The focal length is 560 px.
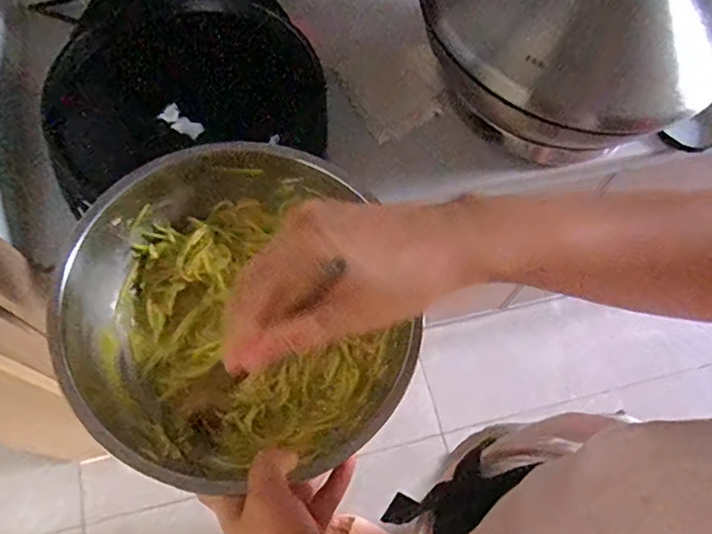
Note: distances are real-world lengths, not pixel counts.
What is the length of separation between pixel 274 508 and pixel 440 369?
3.409 ft

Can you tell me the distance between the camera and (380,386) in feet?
1.357

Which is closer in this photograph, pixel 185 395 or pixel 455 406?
pixel 185 395

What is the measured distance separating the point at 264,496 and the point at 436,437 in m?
1.060

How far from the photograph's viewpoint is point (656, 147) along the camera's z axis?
0.671 metres

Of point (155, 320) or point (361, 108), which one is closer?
point (155, 320)

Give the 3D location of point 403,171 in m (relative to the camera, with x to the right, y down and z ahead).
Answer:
(0.057, -0.115, 0.676)

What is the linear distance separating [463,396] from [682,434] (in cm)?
107.3

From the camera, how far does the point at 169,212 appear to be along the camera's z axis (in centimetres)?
43.9

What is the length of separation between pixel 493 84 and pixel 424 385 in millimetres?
909

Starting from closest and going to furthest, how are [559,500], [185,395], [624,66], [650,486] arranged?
[650,486] < [559,500] < [185,395] < [624,66]

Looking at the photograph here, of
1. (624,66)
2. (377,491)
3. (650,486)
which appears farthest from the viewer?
(377,491)

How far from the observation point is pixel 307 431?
40.0cm

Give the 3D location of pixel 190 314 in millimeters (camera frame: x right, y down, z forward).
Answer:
(-128, 37, 437)

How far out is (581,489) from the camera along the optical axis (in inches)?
11.67

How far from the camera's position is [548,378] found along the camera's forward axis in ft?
4.280

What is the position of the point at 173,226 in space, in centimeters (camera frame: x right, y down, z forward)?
(-14.4, -3.2, 44.3)

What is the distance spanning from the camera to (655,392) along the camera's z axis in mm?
1246

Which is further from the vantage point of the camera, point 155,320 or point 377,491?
point 377,491

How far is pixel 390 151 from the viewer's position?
2.225ft

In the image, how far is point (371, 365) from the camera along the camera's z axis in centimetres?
41.5

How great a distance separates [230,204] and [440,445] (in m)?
1.002

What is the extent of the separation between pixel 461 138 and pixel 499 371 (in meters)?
0.806
